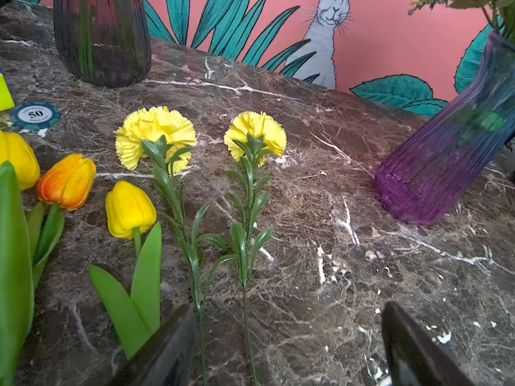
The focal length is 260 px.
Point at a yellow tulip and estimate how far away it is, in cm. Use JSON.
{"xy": [131, 211], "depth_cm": 20.7}
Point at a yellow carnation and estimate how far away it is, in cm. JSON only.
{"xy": [154, 123], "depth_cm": 24.9}
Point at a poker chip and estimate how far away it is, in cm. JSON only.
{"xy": [33, 116], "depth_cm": 26.6}
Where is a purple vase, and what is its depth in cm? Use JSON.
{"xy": [430, 169], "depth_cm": 31.7}
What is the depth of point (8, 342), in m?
0.143
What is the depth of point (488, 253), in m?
0.392
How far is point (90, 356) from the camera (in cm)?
16.9
